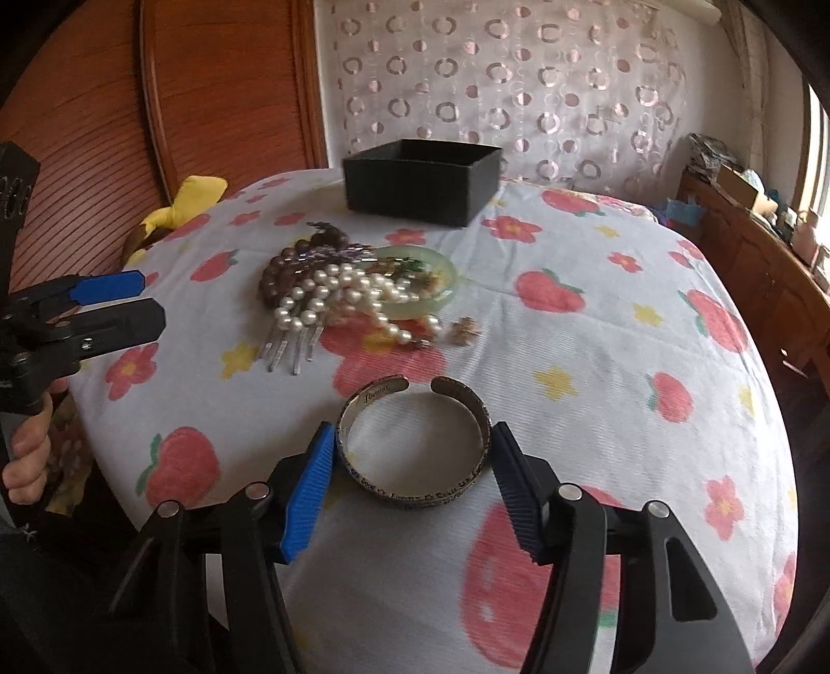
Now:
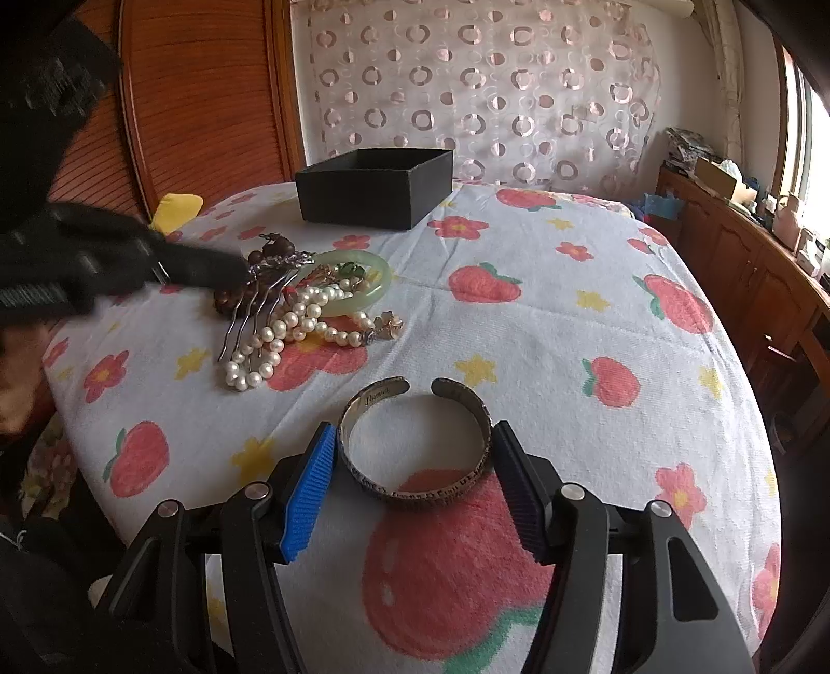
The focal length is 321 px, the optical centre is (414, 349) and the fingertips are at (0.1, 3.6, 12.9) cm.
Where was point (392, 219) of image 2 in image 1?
[447, 214]
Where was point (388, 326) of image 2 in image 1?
[464, 332]
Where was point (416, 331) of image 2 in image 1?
[493, 339]
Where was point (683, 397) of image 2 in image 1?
[727, 414]
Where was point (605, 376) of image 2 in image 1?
[665, 392]
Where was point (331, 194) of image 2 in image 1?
[383, 184]
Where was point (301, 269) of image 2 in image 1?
[359, 264]
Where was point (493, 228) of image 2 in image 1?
[546, 232]
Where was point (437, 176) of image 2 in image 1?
[489, 173]
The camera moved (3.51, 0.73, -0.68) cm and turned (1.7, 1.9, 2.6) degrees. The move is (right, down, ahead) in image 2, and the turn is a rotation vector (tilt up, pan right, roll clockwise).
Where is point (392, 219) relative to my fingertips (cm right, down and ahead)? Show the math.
Match in image 1: (447, 214)
Lens distortion: too large to triangulate
Estimated depth ≈ 26.9 cm
Right of the camera ≈ -1.9 cm
Down from the camera ≈ -11.7 cm
From the fingertips = (right, down, depth) − fingertips = (-1.9, -11.7, 26.9) − (0.1, 3.6, 12.9) = (-2.0, -15.3, 14.0) cm
Between the fingers? no
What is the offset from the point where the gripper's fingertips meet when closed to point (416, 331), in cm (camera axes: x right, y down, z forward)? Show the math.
Match in image 1: (493, 339)
Lens distortion: small
With the camera's turn undone = (493, 339) rotated by (-1.7, -1.9, -2.6) degrees = (481, 345)
Shift in x = 481 − 416 = 65 px
Pixels from centre = 481 − 414 = 67 px
Depth = (focal length × move right − pixels from centre × move ahead) ÷ shift = (321 × 3.51 − 67 × (-0.68)) ÷ 65 = (1126.71 − (-45.56)) ÷ 65 = 1172.27 ÷ 65 = 18.0 cm
Right of the camera = (x − centre x) × depth ÷ focal length = (416 − 414) × 18.0 ÷ 321 = 0.1 cm
Down from the camera = (y − centre y) × depth ÷ focal length = (331 − 349) × 18.0 ÷ 321 = -1.0 cm
From the fingertips = (right, down, depth) − fingertips = (0.1, -1.0, 18.0) − (0.1, 3.6, 12.9) = (0.0, -4.6, 5.1) cm
Between the fingers? no
